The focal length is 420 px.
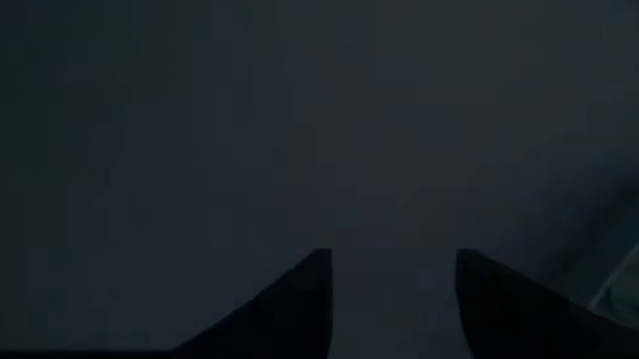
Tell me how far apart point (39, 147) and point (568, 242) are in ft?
0.975

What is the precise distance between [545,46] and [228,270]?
0.229 m

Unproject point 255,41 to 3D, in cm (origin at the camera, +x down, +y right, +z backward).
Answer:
(-7.8, -3.6, -24.4)

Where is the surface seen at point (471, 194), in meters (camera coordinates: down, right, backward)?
(0.009, 0.087, -0.233)

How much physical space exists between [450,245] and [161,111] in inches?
6.92

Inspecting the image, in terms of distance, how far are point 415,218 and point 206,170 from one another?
118 millimetres

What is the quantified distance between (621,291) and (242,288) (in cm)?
21.6

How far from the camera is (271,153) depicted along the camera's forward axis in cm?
23.5

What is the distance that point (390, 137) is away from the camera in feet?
0.777

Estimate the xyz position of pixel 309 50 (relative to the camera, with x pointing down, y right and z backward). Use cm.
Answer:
(-7.3, -0.5, -24.4)

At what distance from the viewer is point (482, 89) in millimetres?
242

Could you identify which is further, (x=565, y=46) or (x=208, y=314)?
(x=565, y=46)

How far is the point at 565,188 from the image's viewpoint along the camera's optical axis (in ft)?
0.767

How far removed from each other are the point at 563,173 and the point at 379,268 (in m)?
0.124

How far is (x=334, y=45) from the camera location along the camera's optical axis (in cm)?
24.5

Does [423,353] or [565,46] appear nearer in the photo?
[423,353]

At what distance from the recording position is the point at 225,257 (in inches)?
8.89

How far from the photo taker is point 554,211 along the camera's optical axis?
0.760 ft

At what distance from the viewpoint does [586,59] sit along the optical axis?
247 mm

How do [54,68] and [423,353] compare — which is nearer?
[423,353]

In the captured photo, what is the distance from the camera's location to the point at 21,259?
0.225 m
